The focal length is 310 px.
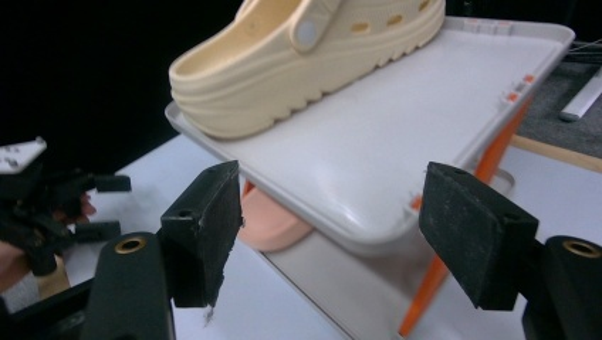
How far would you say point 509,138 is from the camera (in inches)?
8.40

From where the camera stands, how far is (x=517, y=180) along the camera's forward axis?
351mm

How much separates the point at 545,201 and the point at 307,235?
25.7 cm

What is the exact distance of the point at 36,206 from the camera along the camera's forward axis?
331mm

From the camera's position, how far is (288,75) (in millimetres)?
218

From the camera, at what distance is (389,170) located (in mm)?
177

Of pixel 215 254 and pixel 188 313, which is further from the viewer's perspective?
pixel 188 313

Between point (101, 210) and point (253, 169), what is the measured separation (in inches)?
15.24

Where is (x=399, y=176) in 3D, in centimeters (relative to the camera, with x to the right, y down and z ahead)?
(5.5, 0.4, 17.2)

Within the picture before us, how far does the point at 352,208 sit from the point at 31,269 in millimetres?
370

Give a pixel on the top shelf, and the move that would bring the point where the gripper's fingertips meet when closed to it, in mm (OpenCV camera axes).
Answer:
(398,119), offset (58, -41, 97)

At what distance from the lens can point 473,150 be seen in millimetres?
169

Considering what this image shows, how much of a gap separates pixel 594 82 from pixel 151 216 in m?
1.82

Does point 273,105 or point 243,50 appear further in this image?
point 243,50

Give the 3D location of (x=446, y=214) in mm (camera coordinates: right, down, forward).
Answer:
(42, 13, 88)

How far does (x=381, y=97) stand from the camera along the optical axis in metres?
0.23

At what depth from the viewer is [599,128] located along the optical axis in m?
1.20
